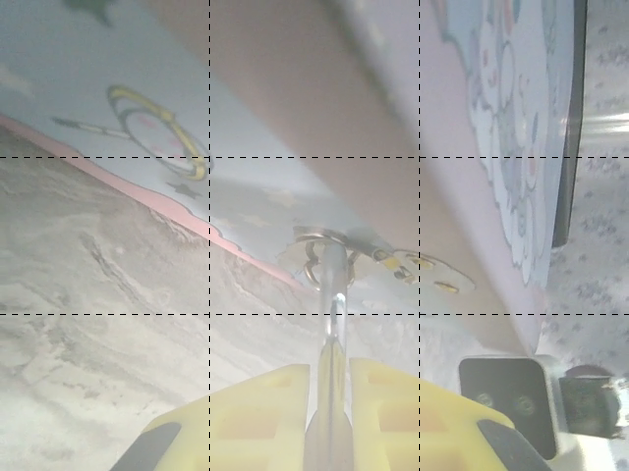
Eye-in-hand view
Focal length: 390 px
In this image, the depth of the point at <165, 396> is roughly 0.100 metres.
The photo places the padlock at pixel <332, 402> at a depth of 0.068 metres.
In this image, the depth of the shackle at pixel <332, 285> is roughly 0.074 metres.
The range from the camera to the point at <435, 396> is 0.071 metres.
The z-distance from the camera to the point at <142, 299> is 0.093 metres.
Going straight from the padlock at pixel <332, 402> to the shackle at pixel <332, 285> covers 0.021 metres.
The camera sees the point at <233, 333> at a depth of 0.118 metres.
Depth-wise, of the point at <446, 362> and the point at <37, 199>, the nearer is the point at <37, 199>.
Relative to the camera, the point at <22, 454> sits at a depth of 0.075 metres.
